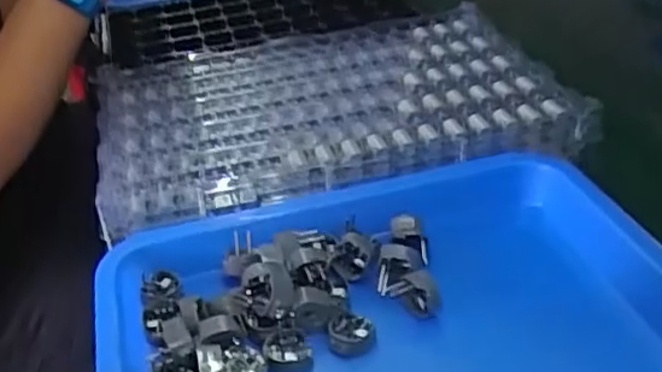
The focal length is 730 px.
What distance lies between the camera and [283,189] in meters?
0.52

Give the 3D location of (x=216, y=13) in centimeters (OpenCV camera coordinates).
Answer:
(-13.1, -19.8, 82.8)

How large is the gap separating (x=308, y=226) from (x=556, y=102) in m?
0.22

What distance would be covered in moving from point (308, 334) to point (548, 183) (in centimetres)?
20.5

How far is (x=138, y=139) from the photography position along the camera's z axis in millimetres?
578

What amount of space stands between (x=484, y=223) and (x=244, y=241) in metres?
0.17

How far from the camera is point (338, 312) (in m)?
0.43

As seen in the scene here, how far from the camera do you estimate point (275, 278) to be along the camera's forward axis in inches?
17.67

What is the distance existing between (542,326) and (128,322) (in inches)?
11.20

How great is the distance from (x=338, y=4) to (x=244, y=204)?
39.5cm

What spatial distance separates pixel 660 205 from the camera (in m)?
1.21

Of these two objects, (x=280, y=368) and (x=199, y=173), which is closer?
(x=280, y=368)

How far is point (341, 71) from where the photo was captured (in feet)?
2.14

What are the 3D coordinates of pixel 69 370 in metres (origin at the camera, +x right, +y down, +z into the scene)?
(-0.254, 0.179, 0.692)

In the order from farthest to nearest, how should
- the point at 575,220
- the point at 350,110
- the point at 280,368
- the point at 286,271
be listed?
the point at 350,110
the point at 575,220
the point at 286,271
the point at 280,368

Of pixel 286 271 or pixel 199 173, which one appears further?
pixel 199 173

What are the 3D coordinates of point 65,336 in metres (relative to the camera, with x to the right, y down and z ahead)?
(-0.256, 0.145, 0.687)

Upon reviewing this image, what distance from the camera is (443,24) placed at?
0.70 m

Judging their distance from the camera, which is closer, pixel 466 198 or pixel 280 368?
pixel 280 368

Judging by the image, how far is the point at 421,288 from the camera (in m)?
0.44

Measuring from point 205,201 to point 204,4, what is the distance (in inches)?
16.61

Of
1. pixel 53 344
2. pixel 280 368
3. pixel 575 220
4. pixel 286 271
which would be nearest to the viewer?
pixel 280 368

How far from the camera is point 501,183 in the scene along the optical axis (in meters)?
0.52
